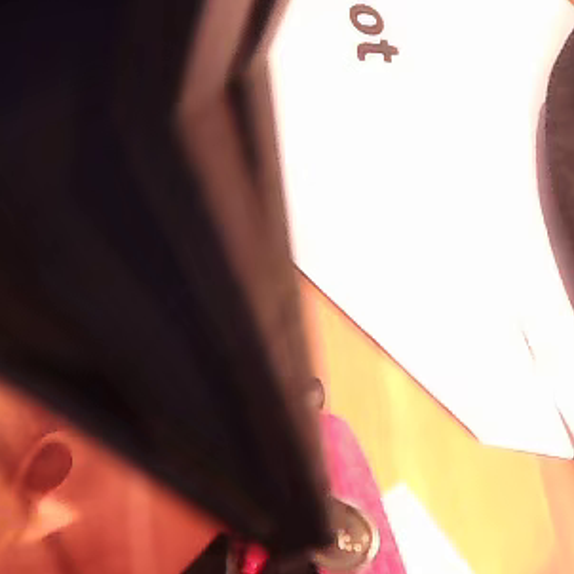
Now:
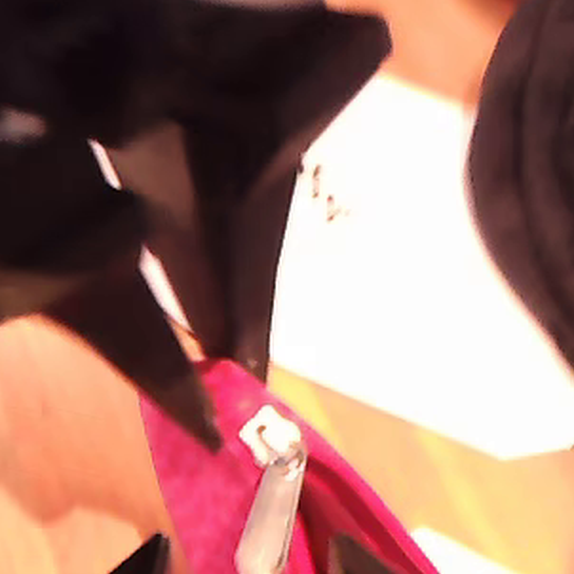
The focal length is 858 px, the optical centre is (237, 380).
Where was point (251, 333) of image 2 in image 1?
moved
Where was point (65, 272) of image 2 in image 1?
moved
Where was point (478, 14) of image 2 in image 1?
out of view
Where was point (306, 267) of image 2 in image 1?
[317, 95]
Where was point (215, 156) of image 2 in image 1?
out of view
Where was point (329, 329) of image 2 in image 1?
[319, 186]
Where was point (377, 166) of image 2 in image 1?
[447, 14]
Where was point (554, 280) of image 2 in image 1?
out of view
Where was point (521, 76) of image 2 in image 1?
out of view
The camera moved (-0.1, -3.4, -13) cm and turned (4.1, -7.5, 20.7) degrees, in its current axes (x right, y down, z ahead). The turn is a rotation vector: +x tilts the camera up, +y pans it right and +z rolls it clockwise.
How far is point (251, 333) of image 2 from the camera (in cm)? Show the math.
Match in image 1: it moved, so can't triangulate
Estimated depth ~ 18.4 cm
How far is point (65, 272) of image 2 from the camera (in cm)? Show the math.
Match in image 1: it moved, so can't triangulate
Estimated depth ~ 12.6 cm
